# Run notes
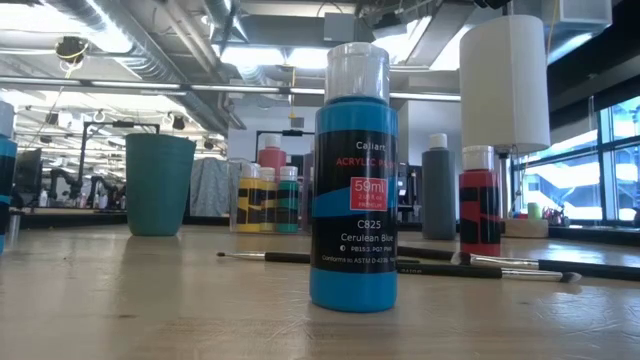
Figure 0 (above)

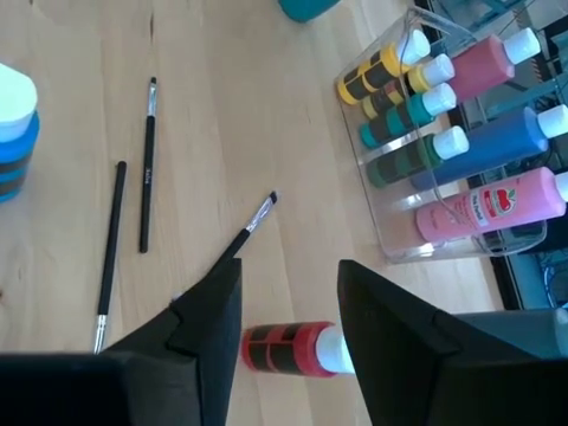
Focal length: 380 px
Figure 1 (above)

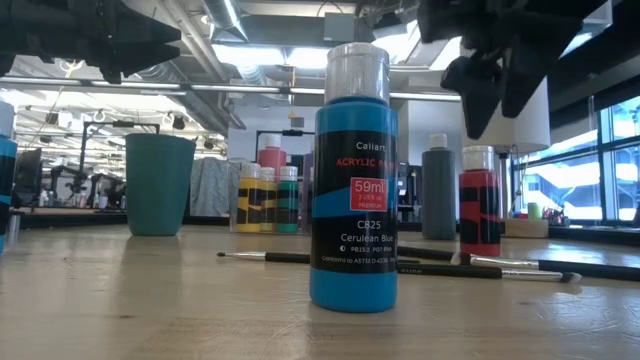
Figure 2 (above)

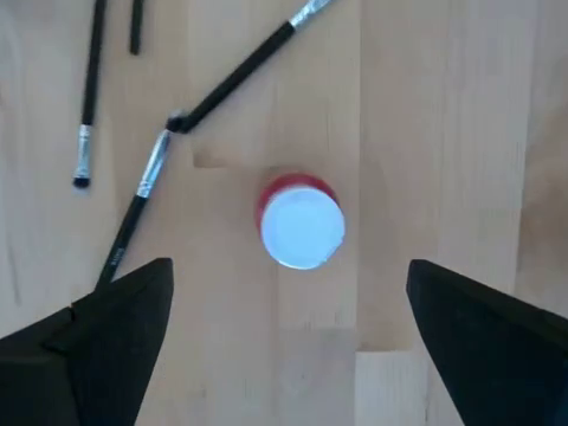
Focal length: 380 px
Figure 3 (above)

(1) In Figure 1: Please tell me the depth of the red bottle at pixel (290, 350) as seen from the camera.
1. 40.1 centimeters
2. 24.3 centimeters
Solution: 2
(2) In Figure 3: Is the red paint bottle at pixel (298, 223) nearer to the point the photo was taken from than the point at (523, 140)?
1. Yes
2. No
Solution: 1
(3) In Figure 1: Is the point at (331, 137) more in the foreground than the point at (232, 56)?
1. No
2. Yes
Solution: 1
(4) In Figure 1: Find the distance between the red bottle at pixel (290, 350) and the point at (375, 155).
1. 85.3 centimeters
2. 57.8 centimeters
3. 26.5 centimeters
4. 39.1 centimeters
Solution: 3
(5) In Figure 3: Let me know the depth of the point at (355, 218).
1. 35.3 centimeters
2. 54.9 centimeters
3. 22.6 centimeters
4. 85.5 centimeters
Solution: 3
